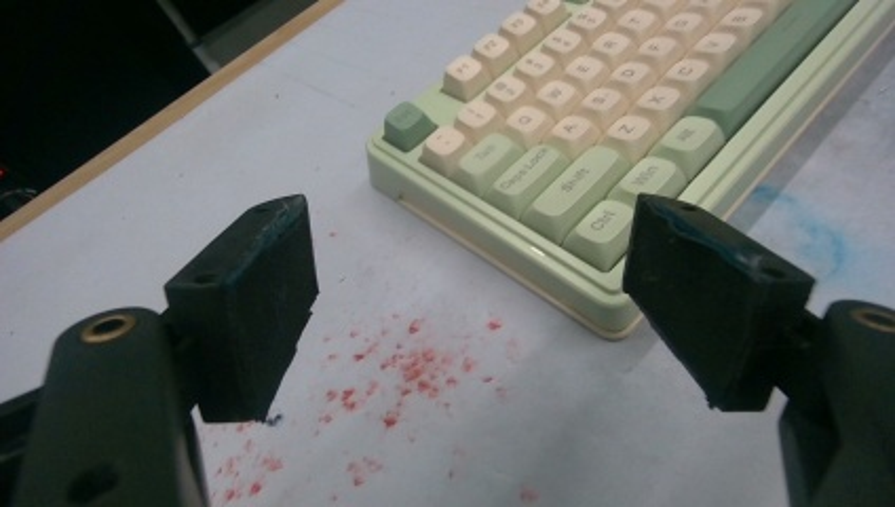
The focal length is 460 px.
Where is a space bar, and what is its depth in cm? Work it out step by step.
Location: (735, 96)
Edges: (755, 40), (788, 70)
Span in the image = √((788 - 755)² + (70 - 40)²) = 45 px
Actual span ≈ 1.7 cm
Depth = focal length · actual span / span in the image = 460 · 1.7 / 45 = 17.4 cm
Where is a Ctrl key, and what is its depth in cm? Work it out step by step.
Location: (598, 237)
Edges: (585, 258), (624, 206)
Span in the image = √((624 - 585)² + (258 - 206)²) = 65 px
Actual span ≈ 2.2 cm
Depth = focal length · actual span / span in the image = 460 · 2.2 / 65 = 15.6 cm
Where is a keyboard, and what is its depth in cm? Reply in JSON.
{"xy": [617, 100], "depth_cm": 17.8}
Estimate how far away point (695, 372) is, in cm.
8.6
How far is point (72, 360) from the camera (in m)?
0.06
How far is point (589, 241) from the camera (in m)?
0.14
